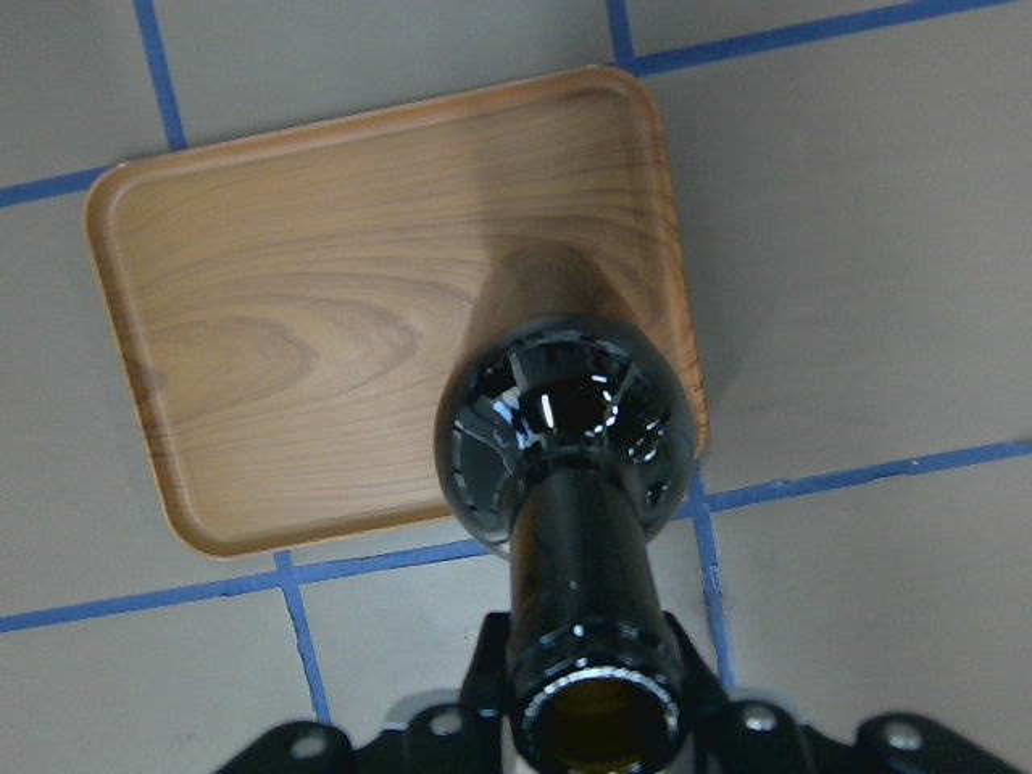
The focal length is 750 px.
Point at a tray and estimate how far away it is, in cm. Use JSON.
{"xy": [292, 274], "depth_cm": 41.0}
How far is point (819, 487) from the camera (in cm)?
42.8
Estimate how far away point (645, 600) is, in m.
0.137
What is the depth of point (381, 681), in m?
0.452
